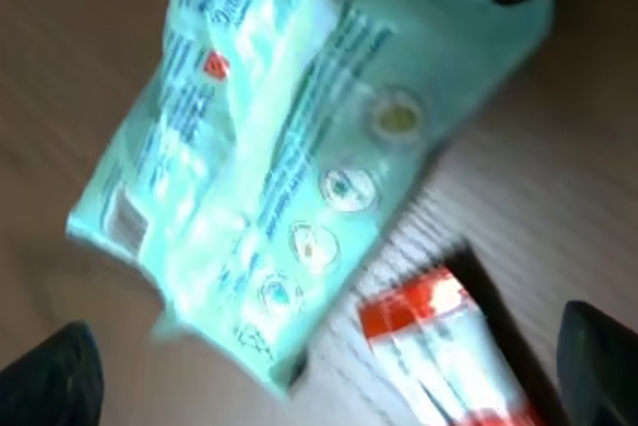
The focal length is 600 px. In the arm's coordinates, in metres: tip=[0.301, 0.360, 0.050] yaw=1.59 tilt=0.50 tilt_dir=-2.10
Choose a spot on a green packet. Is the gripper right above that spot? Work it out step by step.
Green packet: at (291, 167)
Spot straight below the gripper: (418, 250)
Gap right in the picture ≈ -0.023 m
Gap up in the picture ≈ 0.023 m
Picture right, in the arm's axes = (cos(yaw), sin(yaw)) = (cos(1.59), sin(1.59)) = (-0.019, 1.000)
Picture up, in the arm's axes = (-sin(yaw), cos(yaw)) = (-1.000, -0.019)
Move = gap right × picture right + gap up × picture up = -0.023 × (-0.019, 1.000) + 0.023 × (-1.000, -0.019) = (-0.023, -0.023) m
Goal = tip + move = (0.301, 0.360) + (-0.023, -0.023) = (0.278, 0.337) m
Distance to move = √((-0.023)² + (-0.023)²) = 0.033 m
Lined up (within 0.02 m)? 0.033 ≥ 0.02, so no
